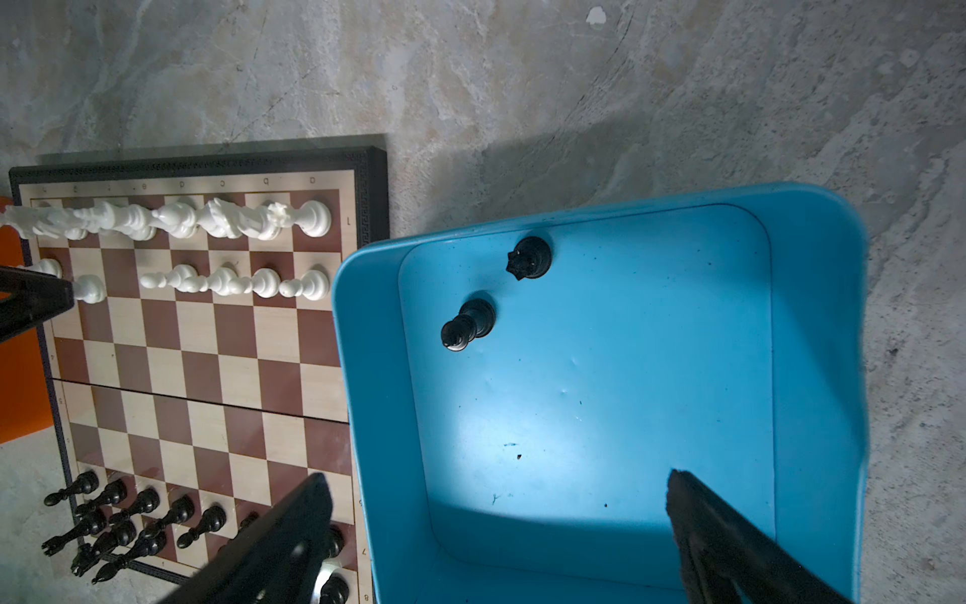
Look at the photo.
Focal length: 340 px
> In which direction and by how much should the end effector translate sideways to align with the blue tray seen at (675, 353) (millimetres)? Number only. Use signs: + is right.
88
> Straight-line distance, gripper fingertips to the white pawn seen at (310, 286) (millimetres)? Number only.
144
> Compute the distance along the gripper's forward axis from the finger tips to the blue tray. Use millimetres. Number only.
73
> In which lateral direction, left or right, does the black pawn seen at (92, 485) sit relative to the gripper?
left
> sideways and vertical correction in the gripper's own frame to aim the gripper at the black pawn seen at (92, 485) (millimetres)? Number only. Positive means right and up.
[-307, -149]
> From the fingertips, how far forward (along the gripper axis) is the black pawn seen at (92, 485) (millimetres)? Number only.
113
